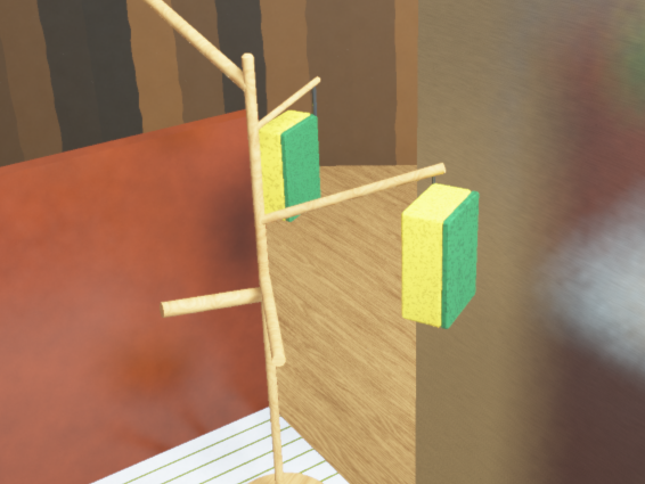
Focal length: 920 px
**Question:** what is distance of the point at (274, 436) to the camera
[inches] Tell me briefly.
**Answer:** It's about 34.8 inches away.

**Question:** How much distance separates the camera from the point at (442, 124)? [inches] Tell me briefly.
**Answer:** Depth: 41.3 inches.

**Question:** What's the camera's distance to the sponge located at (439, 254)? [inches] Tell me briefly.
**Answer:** Roughly 27.3 inches from the viewpoint.

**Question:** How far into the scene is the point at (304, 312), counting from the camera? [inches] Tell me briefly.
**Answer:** Around 110.1 inches.

